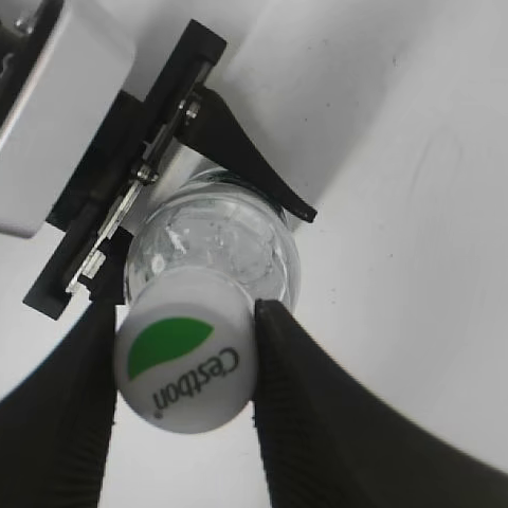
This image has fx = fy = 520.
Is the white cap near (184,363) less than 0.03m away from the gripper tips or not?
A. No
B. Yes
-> B. Yes
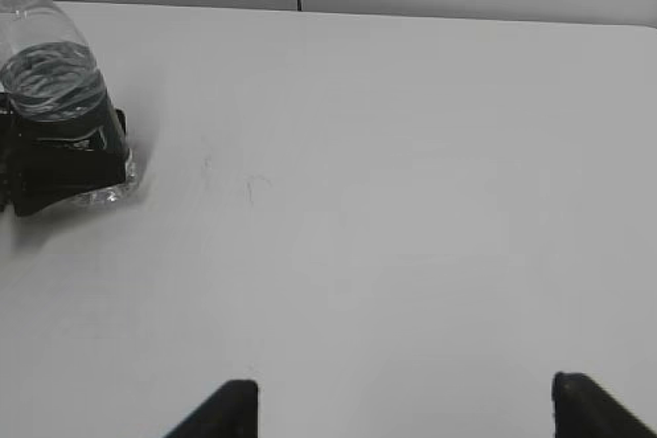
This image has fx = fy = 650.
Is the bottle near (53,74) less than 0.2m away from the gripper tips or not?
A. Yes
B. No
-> B. No
